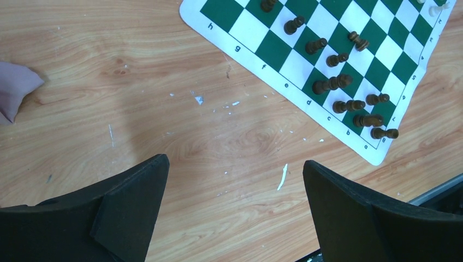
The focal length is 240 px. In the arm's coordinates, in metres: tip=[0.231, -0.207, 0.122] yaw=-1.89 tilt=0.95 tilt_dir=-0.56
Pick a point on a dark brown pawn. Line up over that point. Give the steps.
Dark brown pawn: pixel (314, 46)
Spot straight below the gripper: (202, 153)
Offset right in the picture ≈ 0.128 m
Offset up in the picture ≈ 0.132 m
Picture right, in the arm's axes = (cos(yaw), sin(yaw)) = (cos(-1.89), sin(-1.89)) = (-0.314, -0.949)
Picture up, in the arm's axes = (-sin(yaw), cos(yaw)) = (0.949, -0.314)
Move = offset right · picture right + offset up · picture up = 0.128 · (-0.314, -0.949) + 0.132 · (0.949, -0.314) = (0.085, -0.163) m
New position = tip + move = (0.231, -0.207) + (0.085, -0.163) = (0.316, -0.370) m
Distance to move = √(0.085² + (-0.163)²) = 0.184 m
Lined up already (within 0.02 m)? 0.184 ≥ 0.02, so no
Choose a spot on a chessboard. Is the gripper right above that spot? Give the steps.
Chessboard: pixel (399, 24)
Spot straight below the gripper: (202, 153)
Offset right in the picture ≈ 0.286 m
Offset up in the picture ≈ 0.192 m
Picture right, in the arm's axes = (cos(yaw), sin(yaw)) = (cos(-1.89), sin(-1.89)) = (-0.314, -0.949)
Picture up, in the arm's axes = (-sin(yaw), cos(yaw)) = (0.949, -0.314)
Move = offset right · picture right + offset up · picture up = 0.286 · (-0.314, -0.949) + 0.192 · (0.949, -0.314) = (0.092, -0.332) m
New position = tip + move = (0.231, -0.207) + (0.092, -0.332) = (0.323, -0.539) m
Distance to move = √(0.092² + (-0.332)²) = 0.345 m
Lined up (within 0.02 m)? 0.345 ≥ 0.02, so no
